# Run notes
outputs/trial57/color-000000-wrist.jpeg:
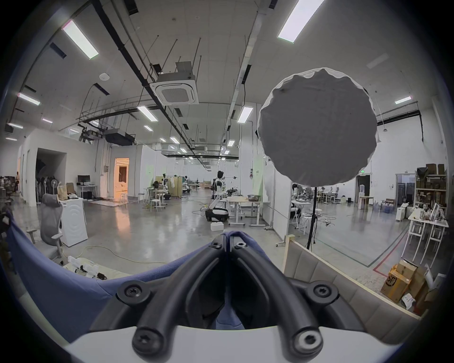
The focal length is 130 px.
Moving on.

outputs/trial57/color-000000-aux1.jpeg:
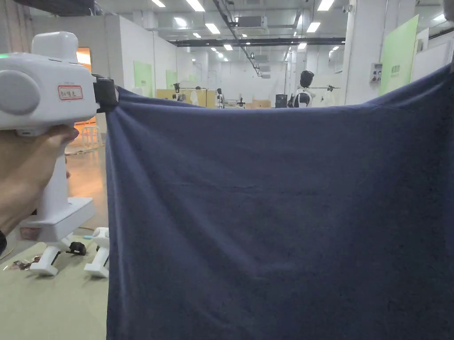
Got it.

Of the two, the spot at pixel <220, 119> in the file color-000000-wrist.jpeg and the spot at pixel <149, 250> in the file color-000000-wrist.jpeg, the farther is the spot at pixel <220, 119> in the file color-000000-wrist.jpeg.
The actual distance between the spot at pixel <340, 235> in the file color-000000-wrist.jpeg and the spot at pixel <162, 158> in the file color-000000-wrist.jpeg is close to 8.58 m.
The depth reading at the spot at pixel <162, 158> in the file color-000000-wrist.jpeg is 7.07 m.
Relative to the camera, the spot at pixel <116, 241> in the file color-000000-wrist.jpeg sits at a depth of 1.97 m.
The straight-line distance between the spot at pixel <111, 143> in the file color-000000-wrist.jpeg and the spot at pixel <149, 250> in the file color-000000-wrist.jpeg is 7.27 m.
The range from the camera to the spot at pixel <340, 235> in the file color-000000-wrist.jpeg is 2.59 m.
